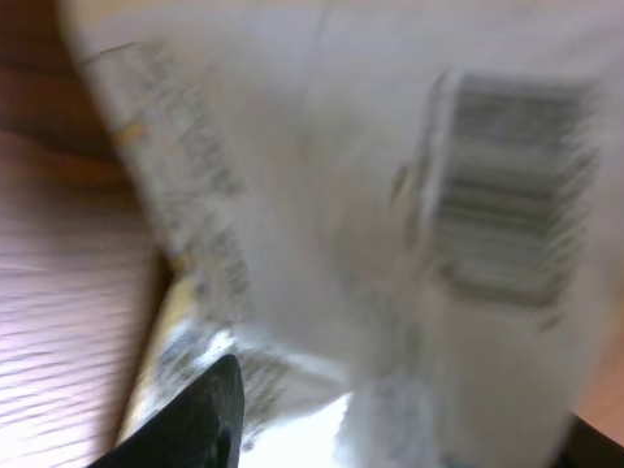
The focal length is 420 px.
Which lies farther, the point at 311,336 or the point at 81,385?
the point at 311,336

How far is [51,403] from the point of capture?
13.3 cm

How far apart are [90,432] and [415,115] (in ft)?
0.563

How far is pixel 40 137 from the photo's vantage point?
0.117 m

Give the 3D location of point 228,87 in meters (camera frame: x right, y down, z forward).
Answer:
(-0.028, -0.049, 0.143)

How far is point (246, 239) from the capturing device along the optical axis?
0.524 feet

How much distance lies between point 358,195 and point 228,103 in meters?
0.066

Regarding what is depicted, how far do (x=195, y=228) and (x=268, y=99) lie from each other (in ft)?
0.171

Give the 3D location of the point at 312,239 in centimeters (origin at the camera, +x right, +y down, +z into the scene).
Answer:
(0.1, 0.2, 17.4)

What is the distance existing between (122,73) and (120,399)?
0.103 metres

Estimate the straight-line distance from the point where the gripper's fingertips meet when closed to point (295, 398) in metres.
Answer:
0.097

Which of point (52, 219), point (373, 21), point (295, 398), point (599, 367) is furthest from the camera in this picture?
point (599, 367)

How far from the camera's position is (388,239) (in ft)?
0.632

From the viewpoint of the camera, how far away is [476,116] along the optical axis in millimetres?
206

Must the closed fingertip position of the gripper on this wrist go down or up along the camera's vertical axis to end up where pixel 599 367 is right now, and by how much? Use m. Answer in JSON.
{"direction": "down", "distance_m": 0.088}

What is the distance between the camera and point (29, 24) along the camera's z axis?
0.110m

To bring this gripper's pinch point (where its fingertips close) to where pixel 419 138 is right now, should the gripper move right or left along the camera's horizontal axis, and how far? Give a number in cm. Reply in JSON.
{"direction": "right", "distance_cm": 4.2}

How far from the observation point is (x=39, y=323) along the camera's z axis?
127 mm

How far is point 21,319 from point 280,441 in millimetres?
112

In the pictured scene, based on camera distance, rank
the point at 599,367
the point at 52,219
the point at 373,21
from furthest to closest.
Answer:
the point at 599,367 → the point at 373,21 → the point at 52,219

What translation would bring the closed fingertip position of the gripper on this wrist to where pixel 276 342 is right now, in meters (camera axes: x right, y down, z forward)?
(-0.022, 0.010, 0.080)

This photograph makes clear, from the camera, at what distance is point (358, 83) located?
16.7 cm

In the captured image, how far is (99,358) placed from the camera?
0.450ft

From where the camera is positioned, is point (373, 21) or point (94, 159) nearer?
point (94, 159)

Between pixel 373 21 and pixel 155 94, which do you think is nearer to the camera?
pixel 155 94

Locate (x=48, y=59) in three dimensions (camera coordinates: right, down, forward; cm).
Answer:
(-6.8, -4.5, 11.4)

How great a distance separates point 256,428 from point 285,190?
0.099m
